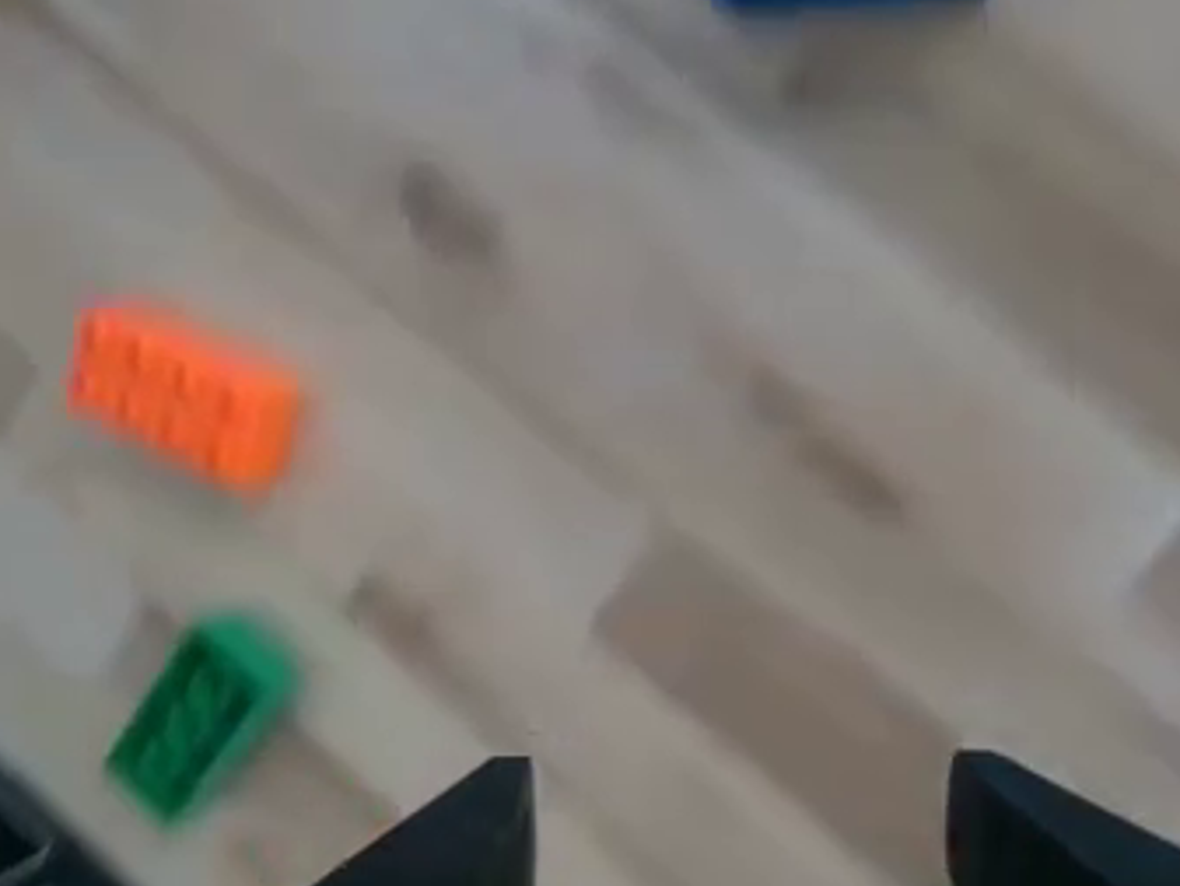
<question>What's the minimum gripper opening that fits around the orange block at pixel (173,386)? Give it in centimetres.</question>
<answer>3.7 centimetres</answer>
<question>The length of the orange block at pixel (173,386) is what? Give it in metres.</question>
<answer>0.068 metres</answer>
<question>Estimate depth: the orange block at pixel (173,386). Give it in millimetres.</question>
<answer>327 millimetres</answer>
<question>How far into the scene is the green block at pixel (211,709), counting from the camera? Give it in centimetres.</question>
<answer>33.9 centimetres</answer>
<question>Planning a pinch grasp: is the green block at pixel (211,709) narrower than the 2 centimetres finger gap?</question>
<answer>No</answer>
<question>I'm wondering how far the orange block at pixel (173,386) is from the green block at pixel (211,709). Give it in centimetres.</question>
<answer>9.5 centimetres</answer>
